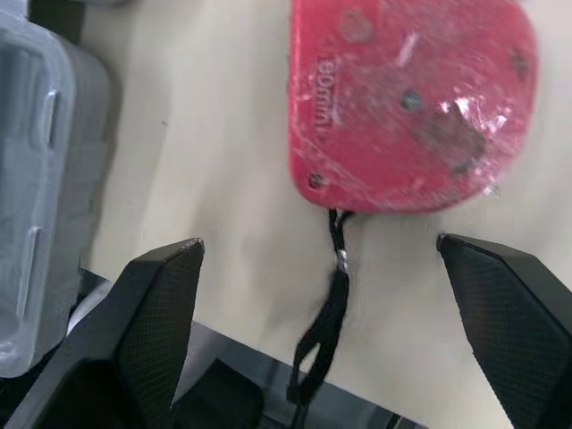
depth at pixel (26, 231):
12.8 centimeters
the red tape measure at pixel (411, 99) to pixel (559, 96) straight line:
4.2 centimeters
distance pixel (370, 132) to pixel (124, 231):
9.2 centimeters
